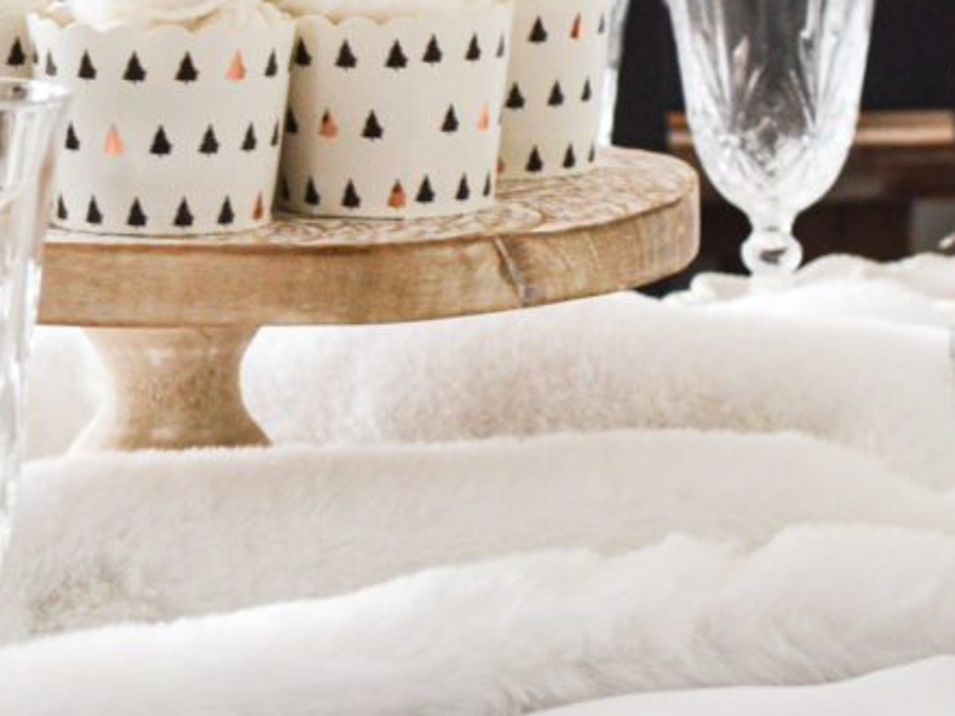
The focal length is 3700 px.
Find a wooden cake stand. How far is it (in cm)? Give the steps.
Position in the image: (342, 277)
Edge pixels: (46, 323), (692, 204)
Span in pixels = √((692 − 46)² + (323 − 204)²) = 657 px
True span ≈ 20.3 cm
Depth = focal length × true span / span in pixels = 3700 × 20.3 / 657 = 114.3 cm
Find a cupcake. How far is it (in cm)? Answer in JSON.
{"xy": [389, 74], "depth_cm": 119.1}
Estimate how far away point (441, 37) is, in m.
1.197
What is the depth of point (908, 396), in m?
1.266
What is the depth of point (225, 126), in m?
1.163
